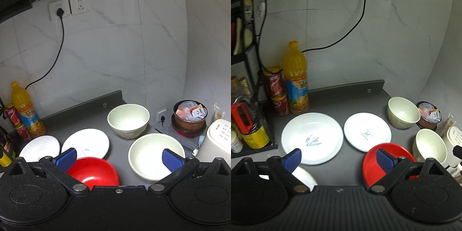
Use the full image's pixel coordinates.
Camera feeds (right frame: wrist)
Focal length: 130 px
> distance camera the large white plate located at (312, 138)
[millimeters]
435 millimeters
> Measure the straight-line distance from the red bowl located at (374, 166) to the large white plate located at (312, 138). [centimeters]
22 centimeters
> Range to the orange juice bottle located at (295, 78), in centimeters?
39 centimeters
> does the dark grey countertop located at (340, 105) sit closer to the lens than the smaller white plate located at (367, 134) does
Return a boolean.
false
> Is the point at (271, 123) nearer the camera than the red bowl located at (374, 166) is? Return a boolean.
false
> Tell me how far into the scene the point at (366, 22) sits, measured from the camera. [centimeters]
42 centimeters
